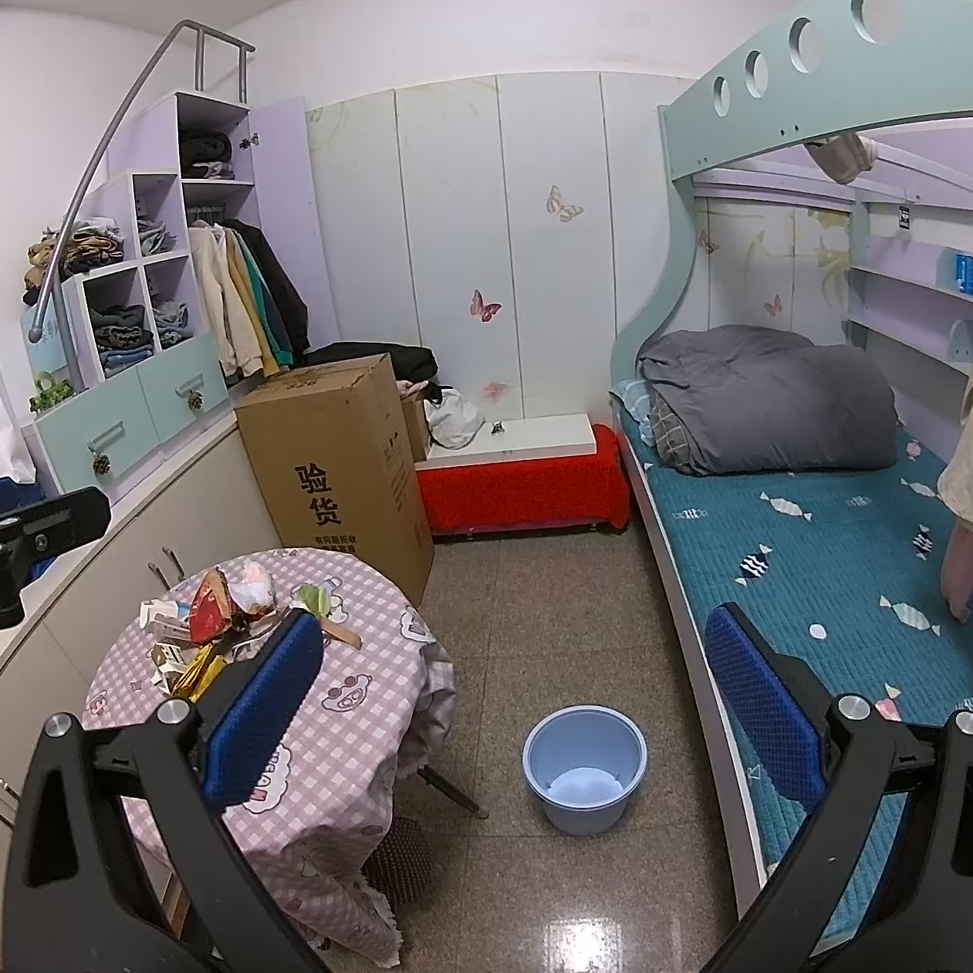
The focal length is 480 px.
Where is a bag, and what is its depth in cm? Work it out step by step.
Pixel: (454, 423)
Edges: (427, 401), (472, 437)
Apparent size = sqrt((472 - 427)^2 + (437 - 401)^2) = 58 px
Real size: about 22.7 cm
Depth = focal length * real size / apparent size = 480 * 22.7 / 58 = 187.9 cm
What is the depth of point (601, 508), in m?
1.819
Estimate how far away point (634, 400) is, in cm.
180.8
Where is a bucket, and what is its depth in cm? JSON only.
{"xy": [586, 757], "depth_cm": 97.9}
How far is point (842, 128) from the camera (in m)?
0.491
